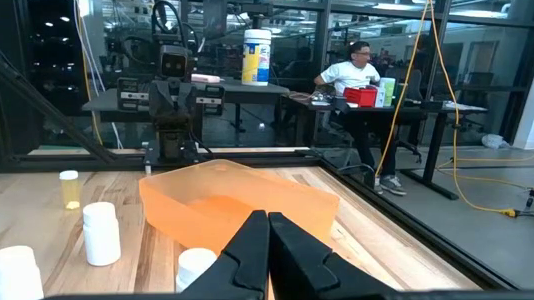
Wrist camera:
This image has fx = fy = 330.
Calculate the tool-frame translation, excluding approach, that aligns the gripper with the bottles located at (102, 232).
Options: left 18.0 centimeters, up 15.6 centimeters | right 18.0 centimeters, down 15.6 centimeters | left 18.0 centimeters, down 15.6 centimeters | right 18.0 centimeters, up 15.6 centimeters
left 18.0 centimeters, down 15.6 centimeters
